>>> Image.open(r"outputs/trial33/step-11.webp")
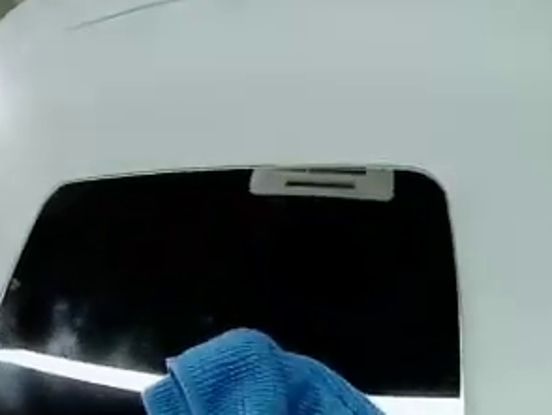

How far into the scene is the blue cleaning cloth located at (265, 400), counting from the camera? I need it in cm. ~9.3 cm
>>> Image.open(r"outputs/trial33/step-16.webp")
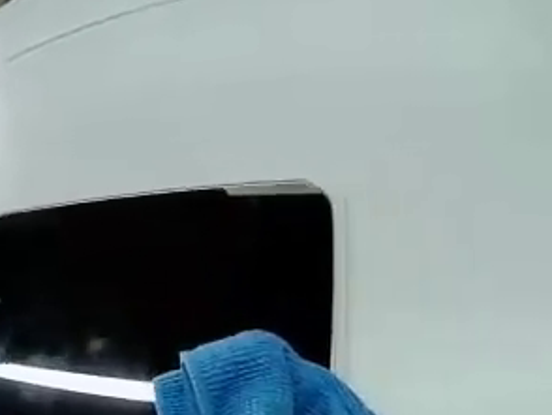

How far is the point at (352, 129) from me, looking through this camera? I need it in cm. ~21.7 cm
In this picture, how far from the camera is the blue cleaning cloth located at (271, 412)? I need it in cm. ~9.2 cm
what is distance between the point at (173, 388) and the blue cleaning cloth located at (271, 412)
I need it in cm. ~3.6 cm
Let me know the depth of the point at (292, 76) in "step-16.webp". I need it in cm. ~25.9 cm
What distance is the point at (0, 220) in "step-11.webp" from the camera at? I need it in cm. ~23.1 cm
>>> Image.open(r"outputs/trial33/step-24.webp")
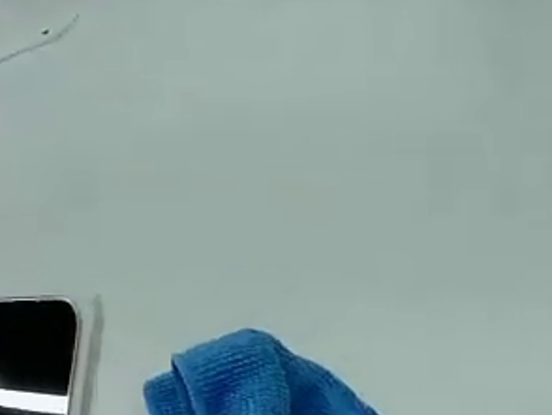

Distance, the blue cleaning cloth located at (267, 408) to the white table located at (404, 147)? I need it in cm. ~14.8 cm
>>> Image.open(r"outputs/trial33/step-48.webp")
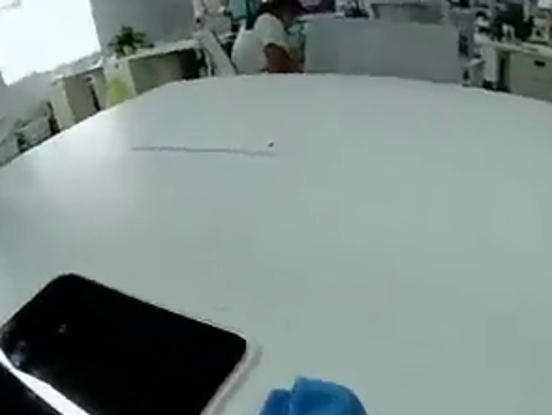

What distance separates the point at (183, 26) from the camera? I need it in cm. ~547.7 cm
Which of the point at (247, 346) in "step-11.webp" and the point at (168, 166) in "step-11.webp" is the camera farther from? the point at (168, 166) in "step-11.webp"
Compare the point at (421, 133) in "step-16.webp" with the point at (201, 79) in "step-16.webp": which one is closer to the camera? the point at (421, 133) in "step-16.webp"
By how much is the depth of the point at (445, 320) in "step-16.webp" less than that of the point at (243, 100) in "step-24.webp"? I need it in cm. 8.6 cm
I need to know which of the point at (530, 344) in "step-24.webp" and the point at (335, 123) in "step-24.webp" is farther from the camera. the point at (335, 123) in "step-24.webp"
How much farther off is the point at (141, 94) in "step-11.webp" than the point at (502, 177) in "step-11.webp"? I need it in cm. ~10.3 cm
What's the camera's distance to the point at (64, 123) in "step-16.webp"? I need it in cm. ~28.4 cm
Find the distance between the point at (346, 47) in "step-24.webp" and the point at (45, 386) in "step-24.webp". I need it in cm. ~26.8 cm
